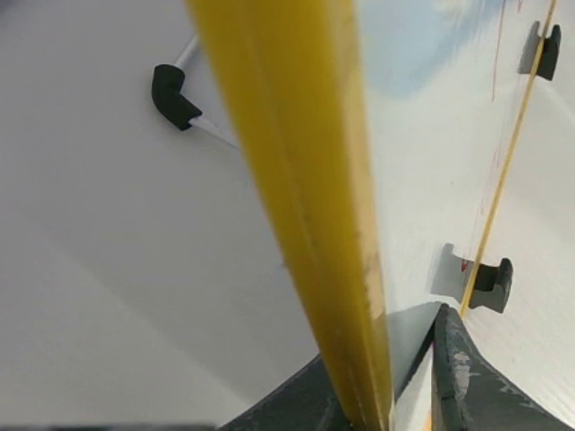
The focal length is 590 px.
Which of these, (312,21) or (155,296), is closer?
(312,21)

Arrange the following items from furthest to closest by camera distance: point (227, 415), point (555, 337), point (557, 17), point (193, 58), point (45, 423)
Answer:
point (557, 17)
point (555, 337)
point (193, 58)
point (227, 415)
point (45, 423)

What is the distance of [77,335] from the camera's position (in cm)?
20.2

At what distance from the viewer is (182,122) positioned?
0.24 metres

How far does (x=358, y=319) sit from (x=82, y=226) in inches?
6.29

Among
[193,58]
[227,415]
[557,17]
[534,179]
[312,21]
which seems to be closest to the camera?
[312,21]

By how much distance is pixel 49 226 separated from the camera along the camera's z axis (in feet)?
0.69

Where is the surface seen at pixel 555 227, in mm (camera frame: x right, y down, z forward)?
(150, 6, 311)

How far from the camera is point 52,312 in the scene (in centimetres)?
20.2

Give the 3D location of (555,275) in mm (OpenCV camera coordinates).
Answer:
(145, 32, 299)

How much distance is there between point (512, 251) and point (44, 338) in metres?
0.21

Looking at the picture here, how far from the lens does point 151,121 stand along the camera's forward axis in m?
0.24

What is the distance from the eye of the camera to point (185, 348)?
0.21 meters

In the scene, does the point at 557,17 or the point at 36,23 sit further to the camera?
the point at 557,17

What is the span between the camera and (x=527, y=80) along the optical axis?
33.8 centimetres

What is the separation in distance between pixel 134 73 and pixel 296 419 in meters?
0.19

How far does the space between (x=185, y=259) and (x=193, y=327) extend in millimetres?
25

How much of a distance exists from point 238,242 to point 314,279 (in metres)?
0.17

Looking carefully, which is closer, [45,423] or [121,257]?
[45,423]

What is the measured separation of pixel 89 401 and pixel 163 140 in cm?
9.6

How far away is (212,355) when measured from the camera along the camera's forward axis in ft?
0.71

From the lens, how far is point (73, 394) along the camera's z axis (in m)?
0.20

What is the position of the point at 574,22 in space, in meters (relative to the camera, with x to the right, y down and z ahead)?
(0.197, -0.134, 0.383)
